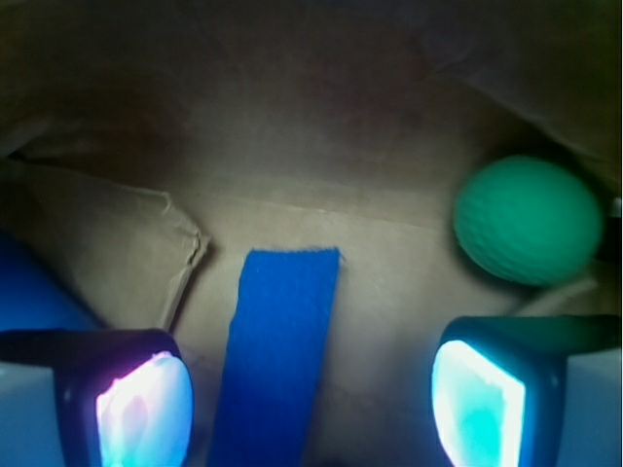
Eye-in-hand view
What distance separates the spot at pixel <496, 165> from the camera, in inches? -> About 3.7 in from the camera.
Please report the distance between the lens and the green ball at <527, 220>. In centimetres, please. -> Maybe 8.4 cm.
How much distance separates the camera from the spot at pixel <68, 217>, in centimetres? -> Depth: 11.9 cm.
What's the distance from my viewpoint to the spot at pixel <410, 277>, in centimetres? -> Approximately 11.3 cm.
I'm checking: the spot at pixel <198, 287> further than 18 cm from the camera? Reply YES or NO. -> NO.
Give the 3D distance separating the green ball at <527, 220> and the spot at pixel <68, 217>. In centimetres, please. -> Best guess: 15.5 cm.
